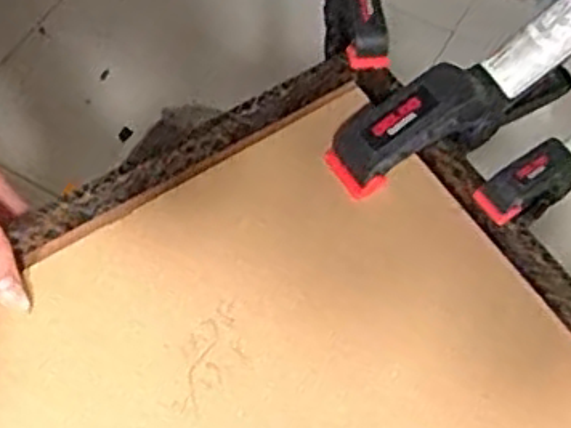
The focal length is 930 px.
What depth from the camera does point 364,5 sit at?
18.63 inches

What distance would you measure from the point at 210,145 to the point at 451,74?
0.124 meters

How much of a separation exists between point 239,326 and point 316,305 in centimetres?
3.8

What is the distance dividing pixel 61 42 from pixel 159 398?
121.2 centimetres

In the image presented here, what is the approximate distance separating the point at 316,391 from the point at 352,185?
110 millimetres

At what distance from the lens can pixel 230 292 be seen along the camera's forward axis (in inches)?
17.22

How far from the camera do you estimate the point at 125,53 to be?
1.538 meters

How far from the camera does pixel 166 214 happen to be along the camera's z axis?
0.452 metres

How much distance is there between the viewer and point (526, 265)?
45.1 cm

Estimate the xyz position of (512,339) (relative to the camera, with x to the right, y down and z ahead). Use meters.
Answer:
(0.107, 0.059, 0.443)

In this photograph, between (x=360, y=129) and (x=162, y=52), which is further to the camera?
(x=162, y=52)

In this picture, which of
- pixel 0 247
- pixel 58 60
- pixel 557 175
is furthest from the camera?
pixel 58 60

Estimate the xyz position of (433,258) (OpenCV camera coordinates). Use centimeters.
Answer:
(7.2, 2.2, 45.8)

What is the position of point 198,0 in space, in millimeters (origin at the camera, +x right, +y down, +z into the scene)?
(-154, -375, 1625)

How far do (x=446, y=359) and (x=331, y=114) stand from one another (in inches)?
5.68

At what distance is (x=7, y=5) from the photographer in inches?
61.52

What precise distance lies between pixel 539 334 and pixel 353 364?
9.2 centimetres

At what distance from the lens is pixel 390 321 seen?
440 mm

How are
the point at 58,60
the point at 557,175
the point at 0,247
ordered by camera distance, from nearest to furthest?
the point at 0,247 → the point at 557,175 → the point at 58,60

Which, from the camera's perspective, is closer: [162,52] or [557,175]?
[557,175]

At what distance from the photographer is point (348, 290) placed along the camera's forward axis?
1.463ft

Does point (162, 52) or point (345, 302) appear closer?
point (345, 302)

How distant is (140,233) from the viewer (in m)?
0.448
